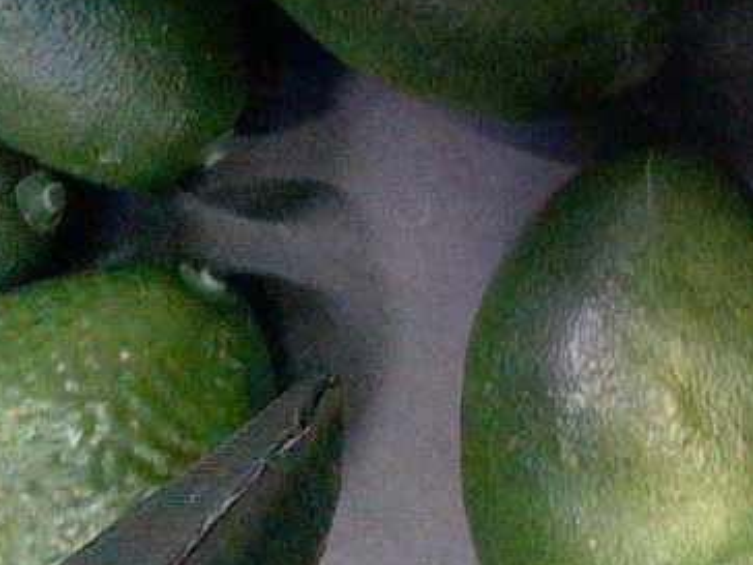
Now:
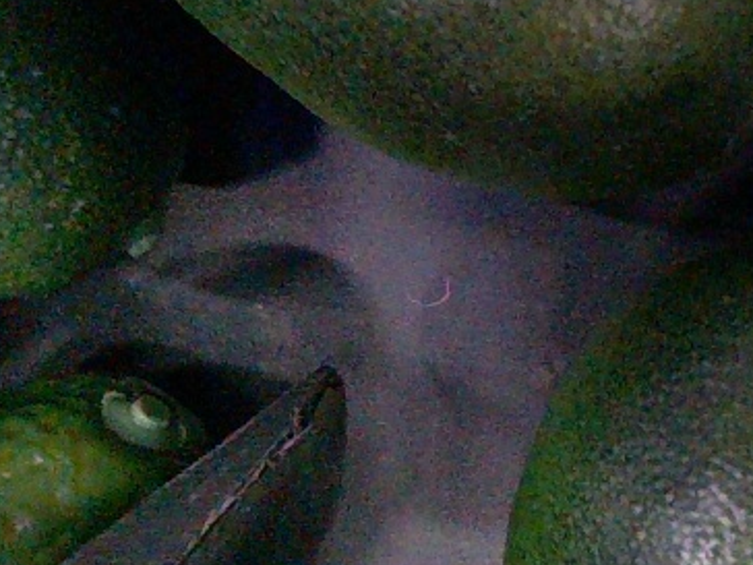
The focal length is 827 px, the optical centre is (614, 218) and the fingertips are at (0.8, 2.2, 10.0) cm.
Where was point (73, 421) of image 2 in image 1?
[161, 273]
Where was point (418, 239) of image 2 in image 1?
[407, 174]
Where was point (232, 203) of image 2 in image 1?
[266, 149]
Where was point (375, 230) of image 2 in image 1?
[374, 169]
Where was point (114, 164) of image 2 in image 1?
[206, 93]
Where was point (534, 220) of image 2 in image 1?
[492, 160]
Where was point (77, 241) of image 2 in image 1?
[178, 144]
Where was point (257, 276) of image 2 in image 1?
[285, 207]
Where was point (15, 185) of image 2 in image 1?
[145, 100]
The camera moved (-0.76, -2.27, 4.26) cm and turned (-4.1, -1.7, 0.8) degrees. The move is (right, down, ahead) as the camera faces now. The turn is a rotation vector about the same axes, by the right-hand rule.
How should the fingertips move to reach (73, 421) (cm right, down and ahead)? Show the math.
In image 1: (161, 273)
Lens distortion: small
Corrected for the turn = (161, 273) rotated by (4.1, 1.7, -0.8) degrees = (194, 219)
Disparity in y = 219 - 421 = -202 px
Pixels from centre = 219 - 218 = 1 px
Depth = (focal length · move down - pixels from centre · move ahead) / disparity = (827 · (-2.27) - 1 · 4.26) / (-202) = (-1877.29 - 4.26) / (-202) = -1881.55 / (-202) = 9.3 cm
Right of the camera = (x - centre x) · depth / focal length = (73 - 614) · 9.3 / 827 = -6.1 cm
Down from the camera = (y - centre y) · depth / focal length = (421 - 218) · 9.3 / 827 = 2.3 cm
Offset = (right, down, depth) - fingertips = (-6.1, 2.3, 9.3) - (0.8, 2.2, 10.0) = (-6.9, 0.1, -0.7) cm
Between the fingers? no
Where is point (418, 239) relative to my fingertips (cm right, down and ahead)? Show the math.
In image 1: (407, 174)
Lens distortion: small
Corrected for the turn = (407, 174) rotated by (4.1, 1.7, -0.8) degrees = (431, 118)
Disparity in y = 118 - 239 = -121 px
Pixels from centre = 118 - 218 = -100 px
Depth = (focal length · move down - pixels from centre · move ahead) / disparity = (827 · (-2.27) - (-100) · 4.26) / (-121) = (-1877.29 - (-426)) / (-121) = -1451.29 / (-121) = 12.0 cm
Right of the camera = (x - centre x) · depth / focal length = (418 - 614) · 12.0 / 827 = -2.8 cm
Down from the camera = (y - centre y) · depth / focal length = (239 - 218) · 12.0 / 827 = 0.3 cm
Offset = (right, down, depth) - fingertips = (-2.8, 0.3, 12.0) - (0.8, 2.2, 10.0) = (-3.6, -1.9, 2.0) cm
Between the fingers? no
